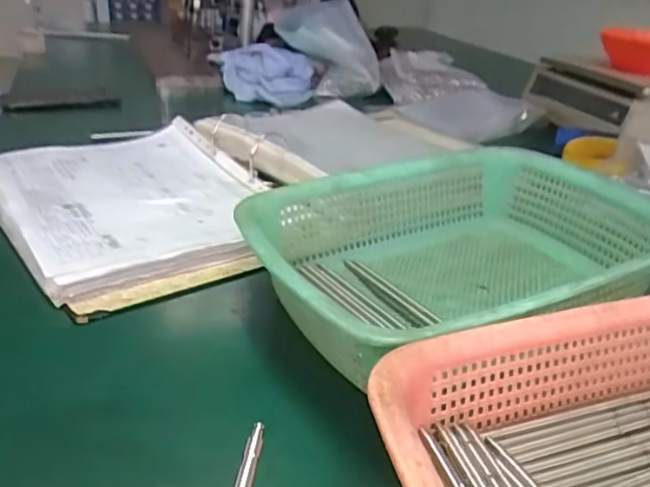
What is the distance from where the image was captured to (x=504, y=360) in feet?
1.03

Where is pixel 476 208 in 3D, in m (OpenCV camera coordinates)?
(0.143, -0.033, 0.556)

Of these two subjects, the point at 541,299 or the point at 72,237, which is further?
the point at 72,237

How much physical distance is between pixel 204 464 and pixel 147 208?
301 millimetres

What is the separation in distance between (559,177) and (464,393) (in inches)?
11.01

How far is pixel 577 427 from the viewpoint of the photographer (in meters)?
0.32

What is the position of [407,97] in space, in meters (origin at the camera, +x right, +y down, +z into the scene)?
(0.143, -0.253, 1.025)

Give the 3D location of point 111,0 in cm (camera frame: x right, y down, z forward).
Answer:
(-84.5, -96.7, 242.9)

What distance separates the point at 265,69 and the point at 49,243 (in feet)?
2.08

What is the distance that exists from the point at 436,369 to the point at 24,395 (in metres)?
0.25

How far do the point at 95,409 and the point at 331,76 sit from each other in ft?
2.68

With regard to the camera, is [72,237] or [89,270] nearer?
[89,270]

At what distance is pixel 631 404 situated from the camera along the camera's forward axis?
337mm

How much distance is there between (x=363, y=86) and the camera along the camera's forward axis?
3.490ft

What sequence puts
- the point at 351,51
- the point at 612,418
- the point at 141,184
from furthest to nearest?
the point at 351,51
the point at 141,184
the point at 612,418

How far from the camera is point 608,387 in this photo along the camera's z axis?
1.136 feet

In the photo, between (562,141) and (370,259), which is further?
(562,141)

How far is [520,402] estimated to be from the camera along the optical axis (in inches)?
12.86

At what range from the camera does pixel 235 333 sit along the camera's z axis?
1.418 feet

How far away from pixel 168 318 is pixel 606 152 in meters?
0.53

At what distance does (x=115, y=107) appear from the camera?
874 mm

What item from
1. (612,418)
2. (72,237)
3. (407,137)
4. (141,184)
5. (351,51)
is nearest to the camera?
(612,418)

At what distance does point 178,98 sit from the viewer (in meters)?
1.00
